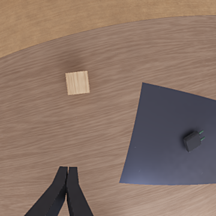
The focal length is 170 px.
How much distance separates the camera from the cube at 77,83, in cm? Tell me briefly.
About 28.8cm.

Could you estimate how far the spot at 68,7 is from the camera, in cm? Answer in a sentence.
It's 109.4cm away.

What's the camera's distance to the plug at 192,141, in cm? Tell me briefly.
35.8cm or so.

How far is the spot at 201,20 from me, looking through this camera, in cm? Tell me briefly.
Approximately 33.7cm.

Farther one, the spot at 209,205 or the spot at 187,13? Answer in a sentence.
My answer is the spot at 187,13.

